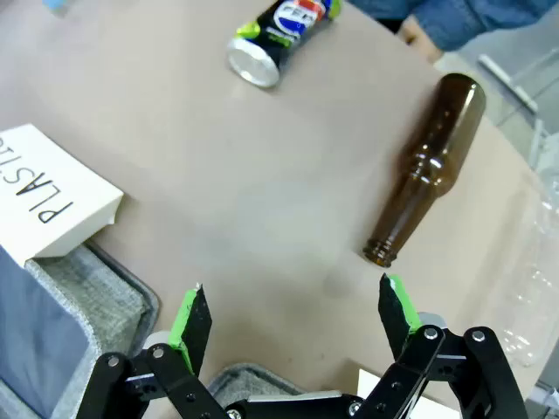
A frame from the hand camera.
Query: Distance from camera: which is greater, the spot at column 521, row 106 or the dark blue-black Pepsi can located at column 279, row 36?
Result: The spot at column 521, row 106.
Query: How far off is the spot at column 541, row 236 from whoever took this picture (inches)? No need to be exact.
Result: Approximately 11 in.
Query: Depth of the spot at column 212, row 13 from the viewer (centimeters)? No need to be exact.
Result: Approximately 25 cm.
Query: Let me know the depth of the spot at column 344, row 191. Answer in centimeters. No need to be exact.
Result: Approximately 25 cm.
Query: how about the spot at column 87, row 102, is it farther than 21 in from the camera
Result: No.
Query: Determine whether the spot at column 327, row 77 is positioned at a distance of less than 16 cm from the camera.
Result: No.
